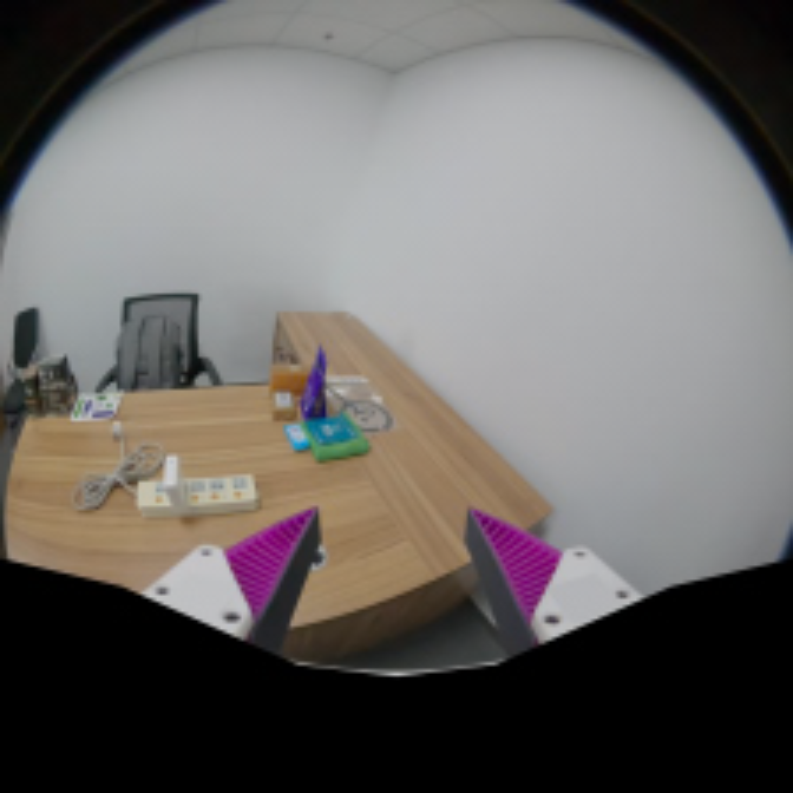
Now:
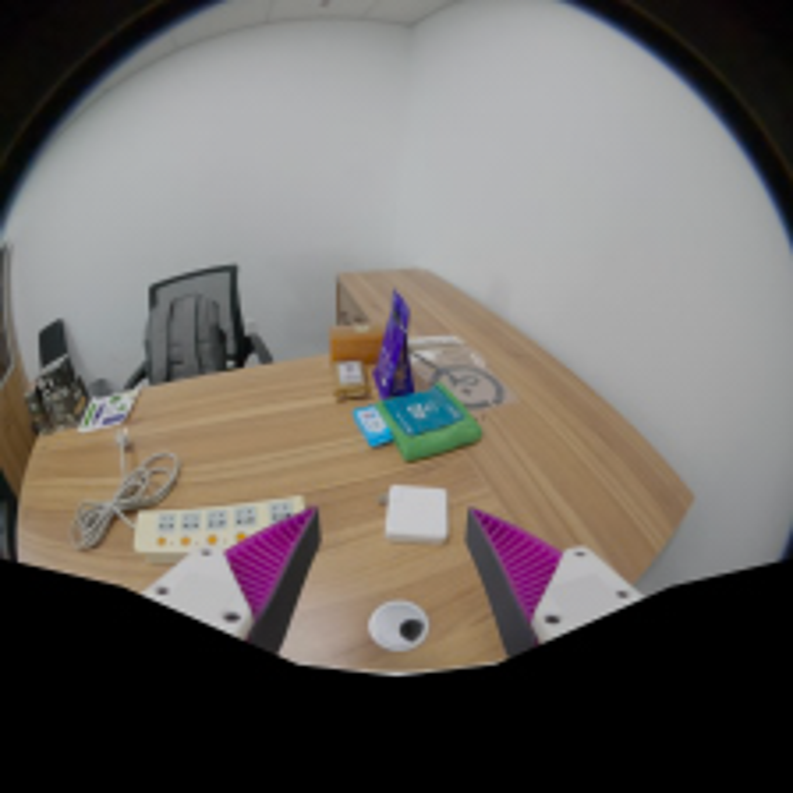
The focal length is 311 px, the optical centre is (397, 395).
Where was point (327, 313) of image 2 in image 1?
[261, 343]
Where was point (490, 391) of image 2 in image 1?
[382, 420]
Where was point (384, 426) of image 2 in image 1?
[304, 438]
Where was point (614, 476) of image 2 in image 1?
[469, 484]
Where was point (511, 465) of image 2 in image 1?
[388, 470]
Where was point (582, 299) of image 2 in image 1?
[467, 355]
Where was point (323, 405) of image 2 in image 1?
[264, 420]
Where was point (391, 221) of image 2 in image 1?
[329, 266]
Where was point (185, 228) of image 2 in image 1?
[156, 247]
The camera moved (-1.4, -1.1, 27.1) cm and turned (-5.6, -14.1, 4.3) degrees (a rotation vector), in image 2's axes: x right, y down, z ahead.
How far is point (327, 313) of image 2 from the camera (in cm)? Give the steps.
Same point in image 1: (261, 343)
Lens distortion: too large to triangulate
Depth by eye ≈ 176.5 cm
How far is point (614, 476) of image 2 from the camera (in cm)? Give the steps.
Same point in image 1: (469, 484)
Lens distortion: too large to triangulate
Depth by eye ≈ 46.1 cm
